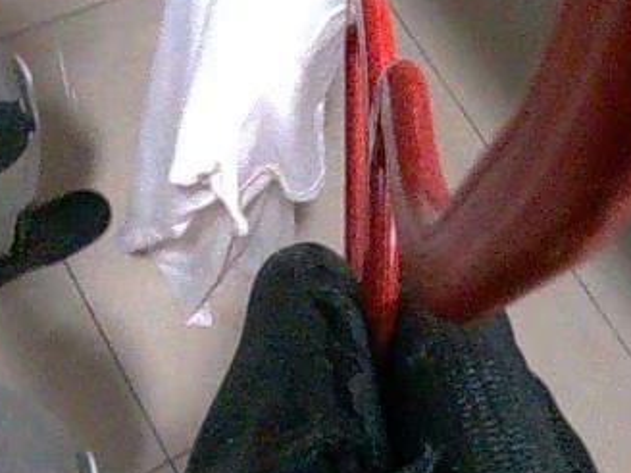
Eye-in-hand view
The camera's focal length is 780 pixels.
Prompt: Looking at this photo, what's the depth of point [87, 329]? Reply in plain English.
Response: From the lens, point [87, 329] is about 83.3 cm away.

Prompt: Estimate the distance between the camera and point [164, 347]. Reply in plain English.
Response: The camera's distance to point [164, 347] comes out to 84.1 cm.

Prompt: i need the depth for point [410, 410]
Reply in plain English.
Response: Seen from the camera, point [410, 410] lies at a depth of 6.8 cm.

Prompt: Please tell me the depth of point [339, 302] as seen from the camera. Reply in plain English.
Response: Point [339, 302] appears at a camera distance of 7.5 cm.

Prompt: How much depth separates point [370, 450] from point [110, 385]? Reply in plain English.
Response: The depth gap between point [370, 450] and the farther point [110, 385] is 75.4 cm.

